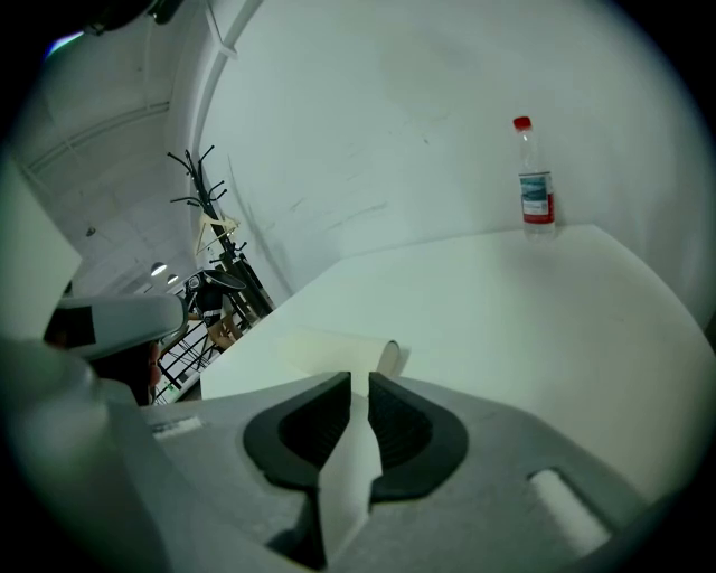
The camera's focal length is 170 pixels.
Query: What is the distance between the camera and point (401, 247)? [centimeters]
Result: about 53.2 cm
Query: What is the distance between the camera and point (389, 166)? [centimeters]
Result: about 41.7 cm
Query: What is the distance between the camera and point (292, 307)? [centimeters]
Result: about 46.3 cm
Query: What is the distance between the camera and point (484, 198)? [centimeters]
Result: about 33.1 cm
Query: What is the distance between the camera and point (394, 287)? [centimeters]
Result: about 34.2 cm
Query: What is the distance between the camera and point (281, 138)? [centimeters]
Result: about 53.7 cm
